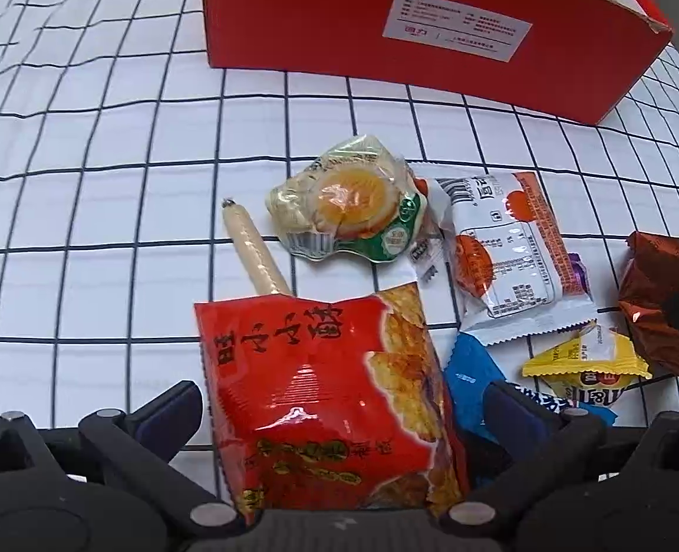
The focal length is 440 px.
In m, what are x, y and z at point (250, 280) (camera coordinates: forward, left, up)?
(0.198, 0.040, -0.002)

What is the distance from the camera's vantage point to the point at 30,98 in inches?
8.58

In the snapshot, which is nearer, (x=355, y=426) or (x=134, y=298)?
(x=355, y=426)

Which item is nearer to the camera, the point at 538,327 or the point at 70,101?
the point at 538,327

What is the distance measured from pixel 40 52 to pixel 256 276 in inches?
9.64

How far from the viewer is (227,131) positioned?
22.8cm

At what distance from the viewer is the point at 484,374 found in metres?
0.168

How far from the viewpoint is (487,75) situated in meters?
0.245

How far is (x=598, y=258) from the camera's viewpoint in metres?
0.234

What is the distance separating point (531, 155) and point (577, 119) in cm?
6.7

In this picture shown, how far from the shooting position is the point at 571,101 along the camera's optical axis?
257mm

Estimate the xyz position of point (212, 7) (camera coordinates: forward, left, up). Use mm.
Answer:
(199, 69, 145)

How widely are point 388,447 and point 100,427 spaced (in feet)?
0.272

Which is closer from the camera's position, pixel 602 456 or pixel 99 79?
pixel 602 456

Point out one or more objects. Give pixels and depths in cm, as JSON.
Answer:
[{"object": "green egg-yolk pastry pack", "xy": [349, 205], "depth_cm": 18.4}, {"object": "blue packet", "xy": [473, 376], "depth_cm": 17.1}, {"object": "red chip bag", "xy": [331, 394], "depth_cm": 13.2}, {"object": "sausage stick", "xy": [254, 252], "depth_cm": 19.6}, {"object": "open red box", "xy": [408, 16], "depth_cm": 20.6}, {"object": "white-and-orange packet", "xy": [514, 258], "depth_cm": 19.0}]

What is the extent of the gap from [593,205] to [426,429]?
202mm

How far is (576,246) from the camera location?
234mm

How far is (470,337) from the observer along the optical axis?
180 mm
